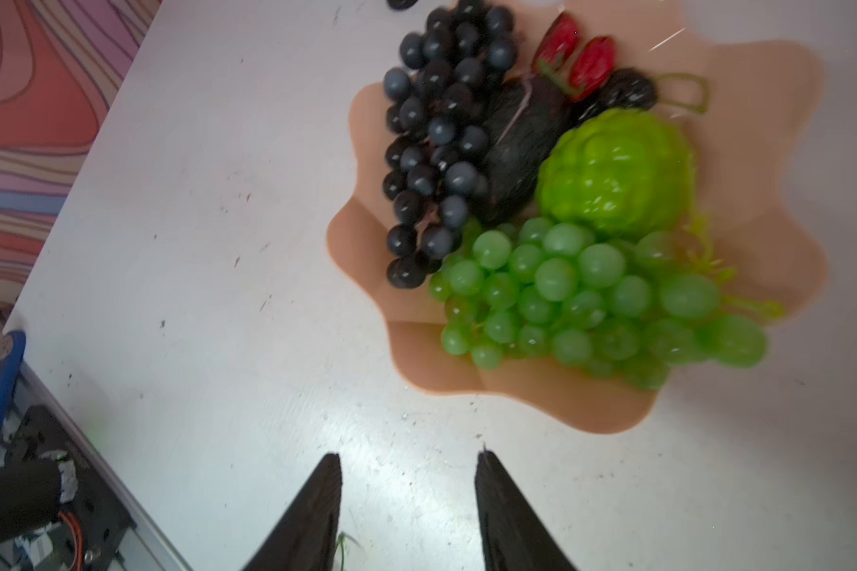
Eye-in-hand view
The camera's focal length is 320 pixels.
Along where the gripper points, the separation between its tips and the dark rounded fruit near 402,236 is twelve centimetres.
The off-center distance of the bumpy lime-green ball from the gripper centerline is ten centimetres right.
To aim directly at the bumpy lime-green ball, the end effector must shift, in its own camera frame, up.
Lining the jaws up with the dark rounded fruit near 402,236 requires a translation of zero centimetres left and three centimetres up.
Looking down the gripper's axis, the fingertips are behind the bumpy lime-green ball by nine centimetres.
